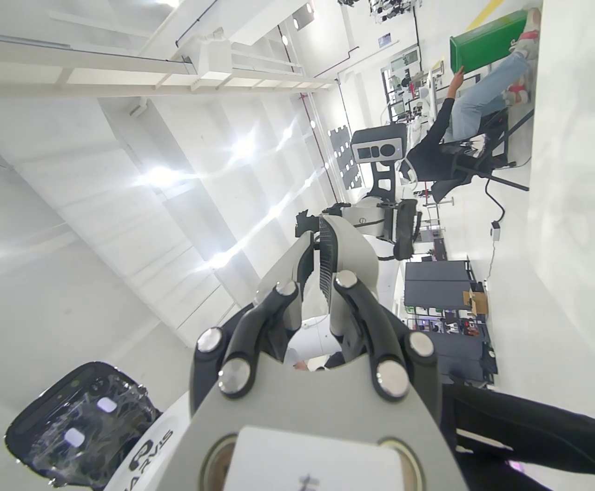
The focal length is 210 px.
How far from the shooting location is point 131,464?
29.3 centimetres

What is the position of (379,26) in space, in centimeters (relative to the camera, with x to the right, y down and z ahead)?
(160.9, -510.4, 519.6)

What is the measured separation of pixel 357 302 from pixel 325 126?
792.3cm

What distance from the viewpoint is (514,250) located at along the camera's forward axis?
2.318m

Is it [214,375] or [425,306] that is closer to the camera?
[214,375]

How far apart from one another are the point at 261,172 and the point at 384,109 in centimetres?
405.7

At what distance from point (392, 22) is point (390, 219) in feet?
23.557

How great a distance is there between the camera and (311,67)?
6.351m

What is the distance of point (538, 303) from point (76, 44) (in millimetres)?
6216

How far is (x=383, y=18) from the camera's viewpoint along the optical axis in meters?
5.068

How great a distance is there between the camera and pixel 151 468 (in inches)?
11.05

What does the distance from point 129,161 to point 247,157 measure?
227.5 cm

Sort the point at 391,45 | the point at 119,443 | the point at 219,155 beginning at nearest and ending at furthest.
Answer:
the point at 119,443 < the point at 219,155 < the point at 391,45

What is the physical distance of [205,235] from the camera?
4.492 meters

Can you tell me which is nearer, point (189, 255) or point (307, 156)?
point (189, 255)

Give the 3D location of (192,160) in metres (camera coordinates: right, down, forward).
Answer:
(-2.507, -1.402, 4.194)

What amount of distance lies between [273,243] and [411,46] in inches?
240.75

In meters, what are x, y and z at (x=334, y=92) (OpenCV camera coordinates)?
(0.608, -4.392, 6.596)

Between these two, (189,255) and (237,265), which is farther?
(237,265)

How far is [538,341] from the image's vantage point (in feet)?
6.601

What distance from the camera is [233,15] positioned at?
3693 millimetres

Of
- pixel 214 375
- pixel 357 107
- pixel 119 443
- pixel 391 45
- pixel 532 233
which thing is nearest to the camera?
pixel 214 375

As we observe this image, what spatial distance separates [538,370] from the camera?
6.802 ft
